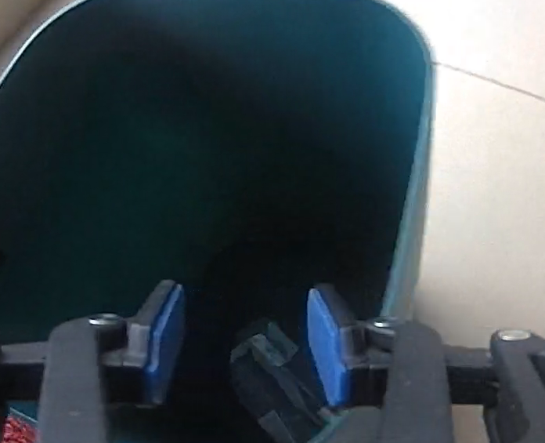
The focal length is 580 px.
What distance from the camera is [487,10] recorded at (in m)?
0.569

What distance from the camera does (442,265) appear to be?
1.498 feet

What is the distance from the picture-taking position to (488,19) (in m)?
0.564

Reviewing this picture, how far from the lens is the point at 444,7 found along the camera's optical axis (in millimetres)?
584

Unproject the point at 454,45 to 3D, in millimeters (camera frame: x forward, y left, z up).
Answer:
(557, -190, 177)

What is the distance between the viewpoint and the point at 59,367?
3.17 inches

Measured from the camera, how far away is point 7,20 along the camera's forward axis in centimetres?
75.7

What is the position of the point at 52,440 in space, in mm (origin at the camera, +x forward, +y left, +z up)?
(62, 26, -27)

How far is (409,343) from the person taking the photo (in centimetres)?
9.2

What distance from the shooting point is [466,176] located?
19.18 inches

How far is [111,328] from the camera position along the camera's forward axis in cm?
9.7

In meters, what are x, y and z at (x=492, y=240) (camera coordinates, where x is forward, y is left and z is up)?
(0.455, -0.182, -0.019)
